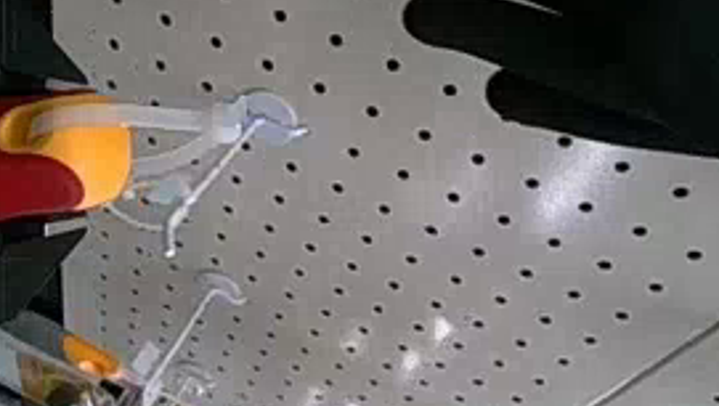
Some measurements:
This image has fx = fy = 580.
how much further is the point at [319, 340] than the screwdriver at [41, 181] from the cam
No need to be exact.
Around 13 in, I think.
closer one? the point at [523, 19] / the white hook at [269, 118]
That's the point at [523, 19].
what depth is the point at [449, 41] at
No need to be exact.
6 in from the camera.
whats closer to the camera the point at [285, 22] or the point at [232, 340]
That would be the point at [285, 22].
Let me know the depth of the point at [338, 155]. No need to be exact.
That's 12 in.
